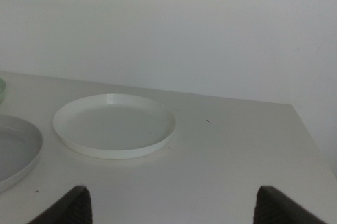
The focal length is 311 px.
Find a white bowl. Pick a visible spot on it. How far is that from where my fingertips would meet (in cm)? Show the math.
Where the fingertips would meet: pixel (176, 205), depth ≈ 11.9 cm
White bowl: pixel (114, 125), depth ≈ 49.7 cm
Forward = object depth − fingertip depth = 49.7 − 11.9 = 37.8 cm
Right of the fingertips ≈ -7.8 cm
Down from the fingertips ≈ -2.8 cm
Straight-line distance = √(forward² + right² + down²) = √(37.8² + (-7.8)² + (-2.8)²) = 38.7 cm
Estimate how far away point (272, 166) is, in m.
0.44
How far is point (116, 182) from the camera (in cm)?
38.1
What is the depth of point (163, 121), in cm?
51.4
